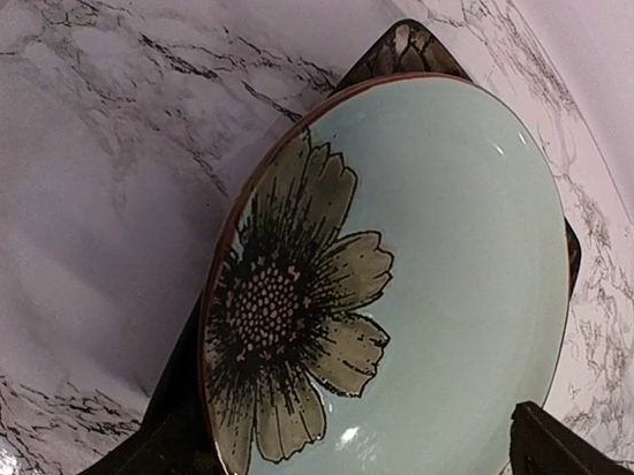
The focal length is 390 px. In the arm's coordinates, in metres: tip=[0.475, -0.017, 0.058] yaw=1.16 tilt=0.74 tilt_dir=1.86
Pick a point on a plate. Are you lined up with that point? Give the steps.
Plate: pixel (384, 307)
Going straight down, the gripper lands at: (300, 398)
Gap right in the picture ≈ 0.037 m
Gap up in the picture ≈ 0.026 m
Picture right, in the arm's axes = (cos(yaw), sin(yaw)) = (cos(1.16), sin(1.16)) = (0.399, 0.917)
Picture up, in the arm's axes = (-sin(yaw), cos(yaw)) = (-0.917, 0.399)
Move = gap right × picture right + gap up × picture up = 0.037 × (0.399, 0.917) + 0.026 × (-0.917, 0.399) = (-0.009, 0.044) m
Target = tip + move = (0.475, -0.017) + (-0.009, 0.044) = (0.466, 0.027) m
Distance to move = √((-0.009)² + 0.044²) = 0.045 m
Lined up (within 0.02 m)? 0.045 ≥ 0.02, so no
